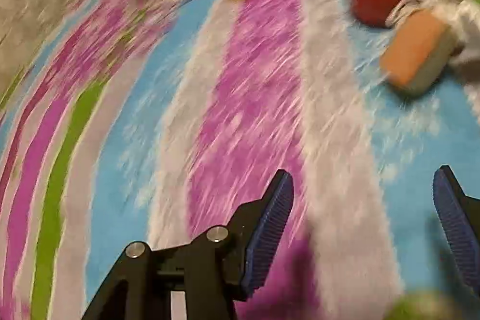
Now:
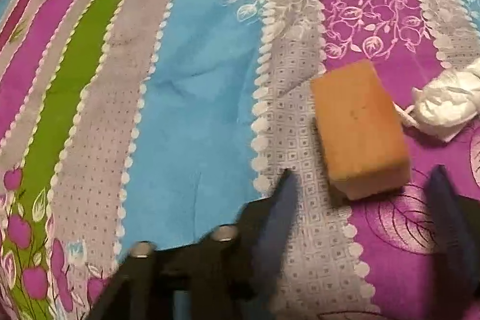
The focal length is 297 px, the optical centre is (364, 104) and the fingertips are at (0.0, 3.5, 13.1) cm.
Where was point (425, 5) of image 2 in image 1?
[311, 177]
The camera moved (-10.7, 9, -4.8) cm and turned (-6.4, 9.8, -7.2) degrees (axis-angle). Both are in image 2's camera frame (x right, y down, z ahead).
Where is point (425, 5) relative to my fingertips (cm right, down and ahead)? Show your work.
Match in image 1: (311, 177)
Lens distortion: small
Corrected for the turn = (311, 177) rotated by (6.4, -9.8, 7.2) degrees = (251, 135)
Shift in x = 251 - 425 = -174 px
Pixels from centre = 251 - 364 = -113 px
Depth = (focal length * move right - pixels from centre * move ahead) / shift = (297 * (-10.7) - (-113) * (-4.8)) / (-174) = (-3177.9 - 542.4) / (-174) = -3720.3 / (-174) = 21.4 cm
Right of the camera ≈ 4.6 cm
Down from the camera ≈ -7.5 cm
Offset = (right, down, depth) - fingertips = (4.6, -7.5, 21.4) - (0.0, 3.5, 13.1) = (4.6, -11.0, 8.3) cm
If I closed now, would that point be between the fingertips? no
